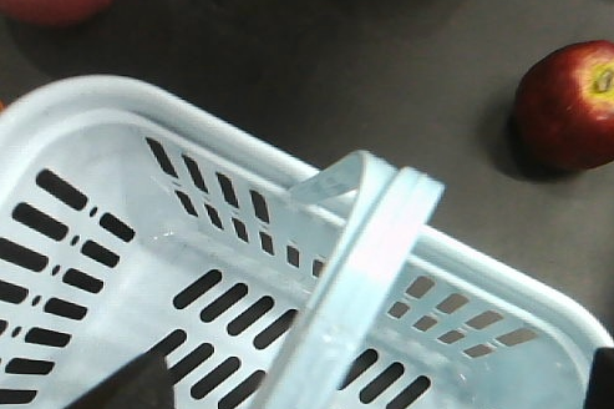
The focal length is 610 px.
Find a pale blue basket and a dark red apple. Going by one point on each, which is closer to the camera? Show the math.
Pale blue basket: at (111, 127), depth ≈ 26.0 cm
Dark red apple: at (582, 102), depth ≈ 34.8 cm
Compare the depths: 26.0 < 34.8
Closer: pale blue basket
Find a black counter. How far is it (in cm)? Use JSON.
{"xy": [410, 65], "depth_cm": 43.1}
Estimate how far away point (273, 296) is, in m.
0.380
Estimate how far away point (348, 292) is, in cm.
13.6
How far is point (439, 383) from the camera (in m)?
0.377
